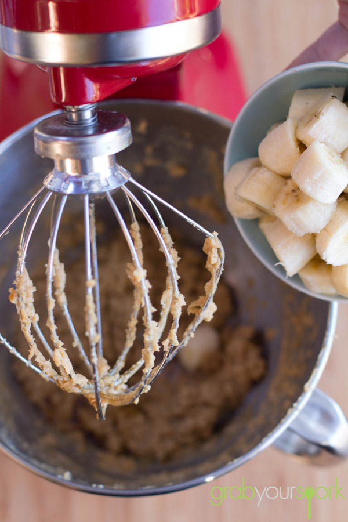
Hey, how wide's the metal collar on mixer @ (83, 150)? Answer in a sentence.
Answer: That'd be about 42 millimeters.
Please compare the metal collar on mixer @ (83, 150) and the banana chunk @ (287, 245) and say which is nearer to the camera. Answer in a sentence.
Answer: I'd say the metal collar on mixer.
distance camera the whisk wire @ (90, 309)
Tell me briefly.
Answer: Roughly 303 millimeters from the viewpoint.
